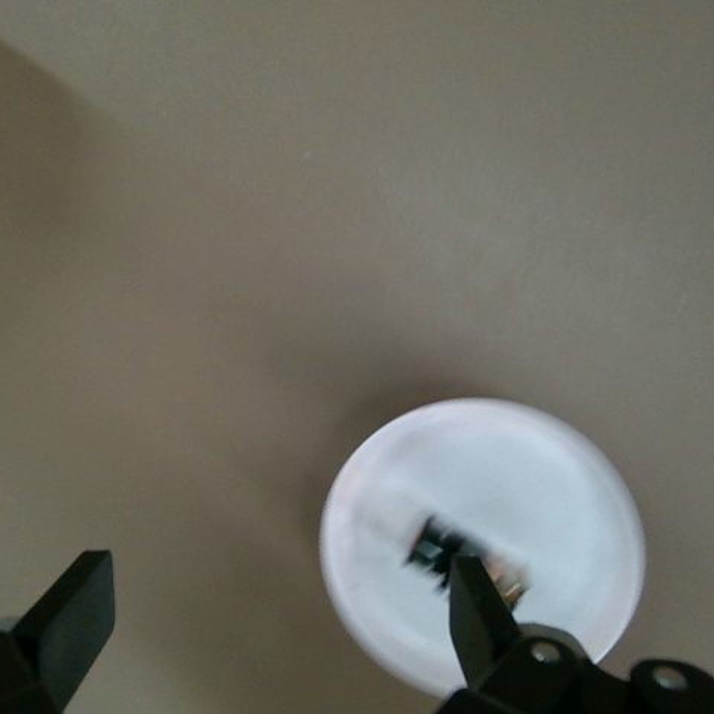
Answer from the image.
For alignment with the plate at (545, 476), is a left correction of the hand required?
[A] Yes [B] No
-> B
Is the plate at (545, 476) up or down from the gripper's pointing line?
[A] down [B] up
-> A
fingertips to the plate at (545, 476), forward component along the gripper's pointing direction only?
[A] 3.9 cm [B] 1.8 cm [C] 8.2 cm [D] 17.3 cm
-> D
